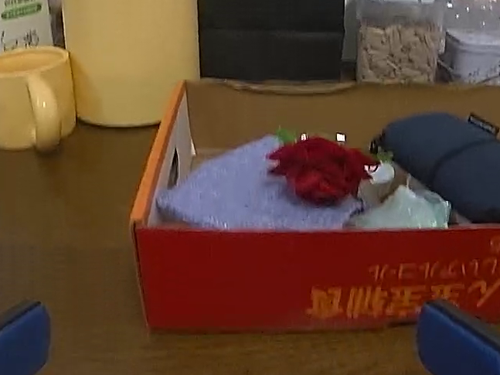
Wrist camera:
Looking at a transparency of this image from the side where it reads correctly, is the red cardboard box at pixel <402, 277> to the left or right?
right
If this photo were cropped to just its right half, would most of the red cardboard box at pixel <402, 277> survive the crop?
yes
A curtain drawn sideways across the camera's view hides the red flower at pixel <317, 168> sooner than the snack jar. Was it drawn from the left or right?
left
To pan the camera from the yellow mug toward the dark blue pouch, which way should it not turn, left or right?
left
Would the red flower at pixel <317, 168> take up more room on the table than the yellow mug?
no
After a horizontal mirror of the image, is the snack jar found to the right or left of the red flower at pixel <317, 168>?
left
